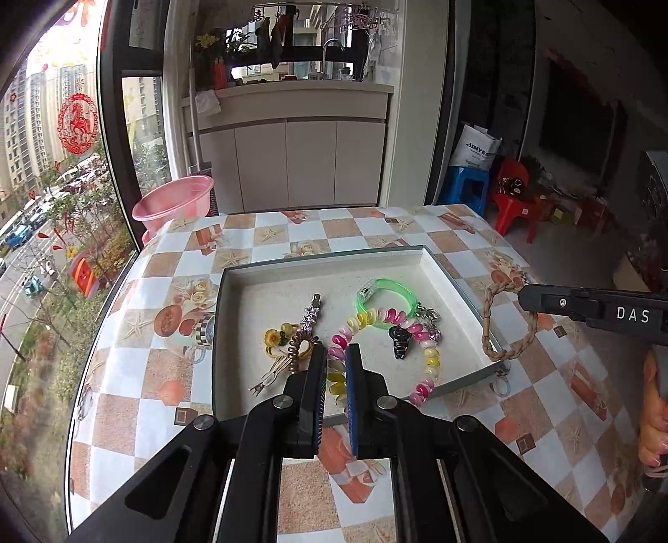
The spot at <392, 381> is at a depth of 24.3 centimeters.
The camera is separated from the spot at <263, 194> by 147.8 centimeters.
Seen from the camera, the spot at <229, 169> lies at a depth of 130.9 centimeters.
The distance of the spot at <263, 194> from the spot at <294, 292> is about 134.1 centimeters.
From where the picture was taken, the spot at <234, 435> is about 6.7 centimeters away.
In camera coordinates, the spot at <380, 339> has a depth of 28.1 centimeters.
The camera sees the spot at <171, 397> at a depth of 20.6 centimeters.
